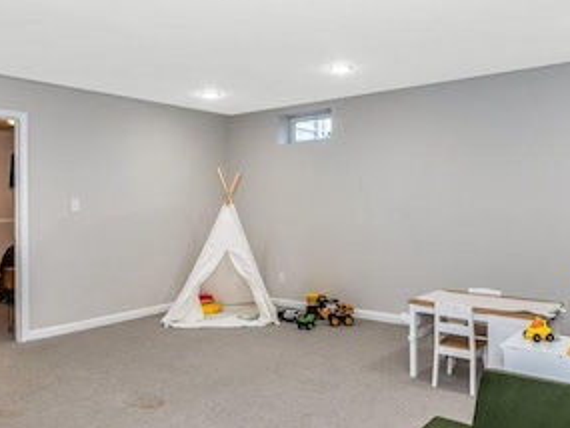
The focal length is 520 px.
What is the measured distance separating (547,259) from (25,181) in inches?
193

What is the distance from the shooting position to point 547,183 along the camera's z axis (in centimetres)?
450

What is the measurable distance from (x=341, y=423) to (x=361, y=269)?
8.93ft

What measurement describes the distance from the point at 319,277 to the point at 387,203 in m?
1.28

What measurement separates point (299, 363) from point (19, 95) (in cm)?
364

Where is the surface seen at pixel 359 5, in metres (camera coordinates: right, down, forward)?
(0.45, -1.25, 3.06)

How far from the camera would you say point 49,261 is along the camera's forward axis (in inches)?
205

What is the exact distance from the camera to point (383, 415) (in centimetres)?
332

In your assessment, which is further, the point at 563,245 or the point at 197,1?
the point at 563,245

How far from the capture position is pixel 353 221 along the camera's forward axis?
5.85 meters

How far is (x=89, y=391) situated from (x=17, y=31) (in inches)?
102

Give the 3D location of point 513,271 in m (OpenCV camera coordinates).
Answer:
(2.10, 0.52, 4.70)

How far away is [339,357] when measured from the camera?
452 cm

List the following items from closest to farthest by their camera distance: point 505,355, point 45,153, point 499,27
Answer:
1. point 505,355
2. point 499,27
3. point 45,153

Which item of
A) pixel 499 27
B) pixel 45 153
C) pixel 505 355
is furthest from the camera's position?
pixel 45 153

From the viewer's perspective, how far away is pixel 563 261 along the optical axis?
14.5ft

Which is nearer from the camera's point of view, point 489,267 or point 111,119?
point 489,267

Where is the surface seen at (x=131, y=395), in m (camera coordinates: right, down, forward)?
(-1.08, 1.28, 3.73)

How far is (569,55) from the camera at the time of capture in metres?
4.11

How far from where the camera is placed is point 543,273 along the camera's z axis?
453 centimetres

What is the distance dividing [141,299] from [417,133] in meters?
3.61

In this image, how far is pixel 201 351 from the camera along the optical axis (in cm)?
475

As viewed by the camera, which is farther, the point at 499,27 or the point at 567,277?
the point at 567,277
